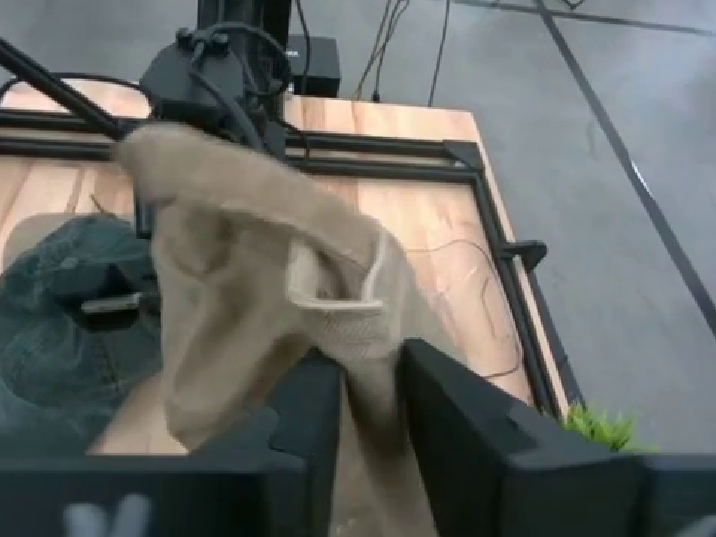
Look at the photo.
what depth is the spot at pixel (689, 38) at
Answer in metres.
Its depth is about 3.191 metres.
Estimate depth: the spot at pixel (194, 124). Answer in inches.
It's about 12.0 inches away.
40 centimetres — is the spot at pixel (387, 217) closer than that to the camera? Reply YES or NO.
NO
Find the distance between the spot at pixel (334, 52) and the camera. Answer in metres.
Its depth is about 1.942 metres.
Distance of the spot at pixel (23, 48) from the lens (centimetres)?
Roughly 196.2 centimetres from the viewpoint.
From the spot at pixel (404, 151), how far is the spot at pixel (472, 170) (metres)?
Roughly 0.111 metres in a straight line.
